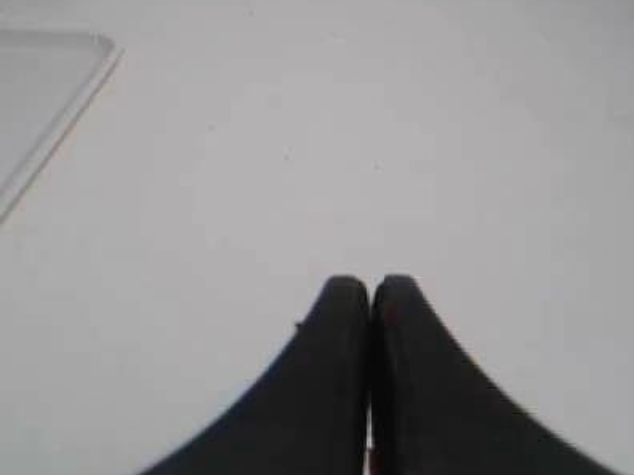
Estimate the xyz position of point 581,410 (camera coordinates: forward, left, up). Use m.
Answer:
(0.325, -0.107, -0.070)

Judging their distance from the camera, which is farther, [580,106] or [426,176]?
[580,106]

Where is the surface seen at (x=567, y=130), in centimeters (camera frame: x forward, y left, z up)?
(48.6, -15.8, 6.7)

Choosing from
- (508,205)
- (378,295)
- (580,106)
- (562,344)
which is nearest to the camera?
(378,295)

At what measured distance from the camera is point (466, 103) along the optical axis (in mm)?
514

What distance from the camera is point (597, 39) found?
586mm

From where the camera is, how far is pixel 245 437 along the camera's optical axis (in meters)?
0.075

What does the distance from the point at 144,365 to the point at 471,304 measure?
0.149 metres

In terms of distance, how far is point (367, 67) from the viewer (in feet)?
1.828

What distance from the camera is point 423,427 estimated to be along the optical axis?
0.076 metres

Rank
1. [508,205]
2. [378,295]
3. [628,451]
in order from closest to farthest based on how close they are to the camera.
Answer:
[378,295], [628,451], [508,205]

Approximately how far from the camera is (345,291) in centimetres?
11.2

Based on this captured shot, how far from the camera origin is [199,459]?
0.071 m

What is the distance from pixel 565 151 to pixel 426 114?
9.1 cm

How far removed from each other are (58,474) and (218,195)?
175 mm

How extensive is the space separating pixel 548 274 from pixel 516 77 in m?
0.204

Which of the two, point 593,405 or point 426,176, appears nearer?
point 593,405

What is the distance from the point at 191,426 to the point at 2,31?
1.309 ft

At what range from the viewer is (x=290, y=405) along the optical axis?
0.081m

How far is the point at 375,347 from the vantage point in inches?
4.01

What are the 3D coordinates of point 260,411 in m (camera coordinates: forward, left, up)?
(0.080, 0.005, -0.017)

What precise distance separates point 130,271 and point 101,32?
28.5cm

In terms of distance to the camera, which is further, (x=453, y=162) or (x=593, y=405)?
(x=453, y=162)
